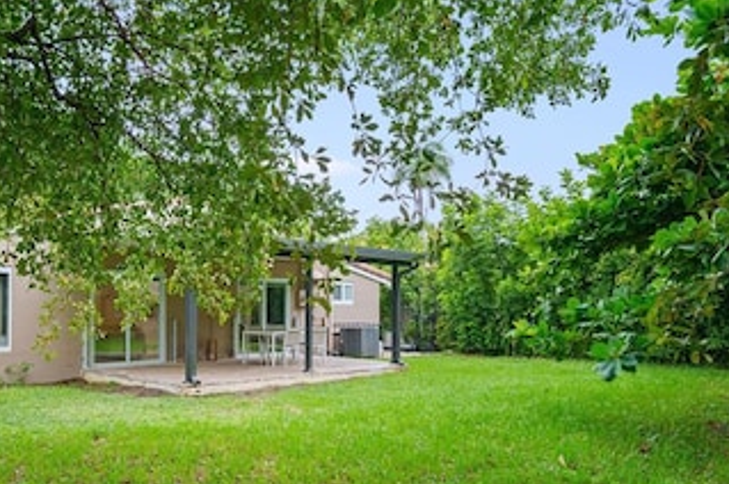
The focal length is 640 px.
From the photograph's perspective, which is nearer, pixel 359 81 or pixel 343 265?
pixel 343 265

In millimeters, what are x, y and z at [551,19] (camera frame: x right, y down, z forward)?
(1018, -1227, 3885)

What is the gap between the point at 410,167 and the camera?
2.46 metres

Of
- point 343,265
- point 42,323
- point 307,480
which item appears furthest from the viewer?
point 42,323

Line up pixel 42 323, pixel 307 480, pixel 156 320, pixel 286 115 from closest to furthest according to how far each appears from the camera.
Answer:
pixel 286 115, pixel 307 480, pixel 42 323, pixel 156 320

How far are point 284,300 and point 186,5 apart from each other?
1214 cm

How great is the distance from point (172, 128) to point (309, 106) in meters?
1.28

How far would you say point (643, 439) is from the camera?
270 inches

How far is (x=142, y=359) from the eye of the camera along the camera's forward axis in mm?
12917

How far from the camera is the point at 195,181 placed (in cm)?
367

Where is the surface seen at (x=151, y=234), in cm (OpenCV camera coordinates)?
(-144, -5, 417)

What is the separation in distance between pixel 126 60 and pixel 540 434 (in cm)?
552

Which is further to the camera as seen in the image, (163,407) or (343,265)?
(163,407)

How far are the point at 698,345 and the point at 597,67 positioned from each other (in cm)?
255

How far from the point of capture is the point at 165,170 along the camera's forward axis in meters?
3.84

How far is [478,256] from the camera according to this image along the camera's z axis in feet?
58.9

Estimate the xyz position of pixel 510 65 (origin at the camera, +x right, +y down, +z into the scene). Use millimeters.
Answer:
(765, -942, 3710)

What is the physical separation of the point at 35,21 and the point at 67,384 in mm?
8599

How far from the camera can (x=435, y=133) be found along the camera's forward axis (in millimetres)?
3115

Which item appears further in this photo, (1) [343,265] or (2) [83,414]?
(2) [83,414]

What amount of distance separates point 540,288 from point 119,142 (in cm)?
411

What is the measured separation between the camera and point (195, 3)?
3.49m

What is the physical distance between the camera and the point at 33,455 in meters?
5.47
